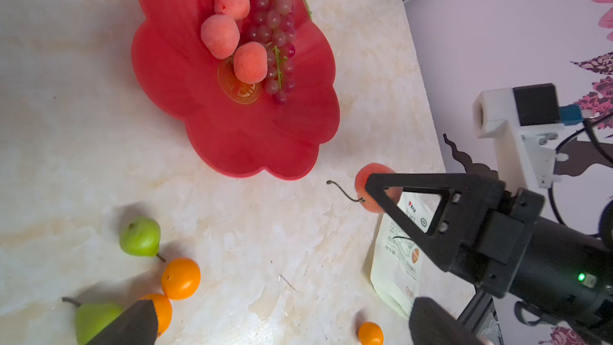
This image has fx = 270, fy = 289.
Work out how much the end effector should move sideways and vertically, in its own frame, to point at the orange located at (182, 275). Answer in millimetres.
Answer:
83 to the left, 98 down
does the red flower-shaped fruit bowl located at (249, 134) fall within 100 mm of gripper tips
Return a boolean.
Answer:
false
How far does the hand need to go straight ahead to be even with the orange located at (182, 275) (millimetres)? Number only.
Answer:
106
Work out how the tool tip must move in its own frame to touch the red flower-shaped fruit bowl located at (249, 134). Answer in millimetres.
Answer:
34 to the left, 30 down, 245 forward
